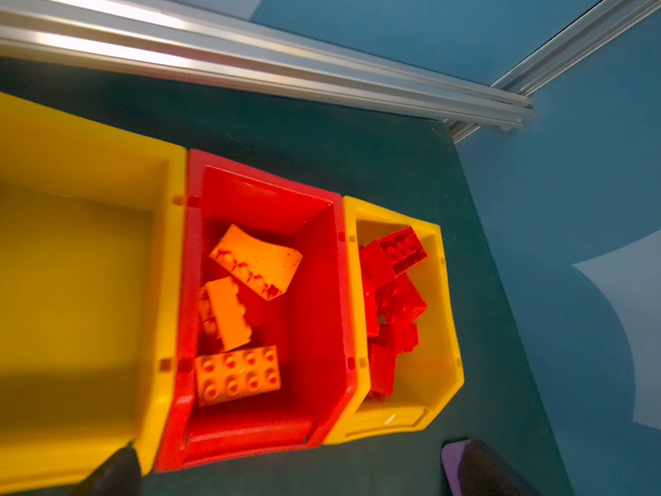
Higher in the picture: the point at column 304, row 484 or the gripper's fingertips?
The gripper's fingertips
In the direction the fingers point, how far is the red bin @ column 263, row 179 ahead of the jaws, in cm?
16.6 centimeters
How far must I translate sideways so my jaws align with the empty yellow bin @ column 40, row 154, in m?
Left by 0.140 meters
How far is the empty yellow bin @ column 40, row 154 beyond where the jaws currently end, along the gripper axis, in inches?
5.1 inches
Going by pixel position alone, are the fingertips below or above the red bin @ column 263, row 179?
Below
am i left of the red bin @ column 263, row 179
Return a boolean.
False
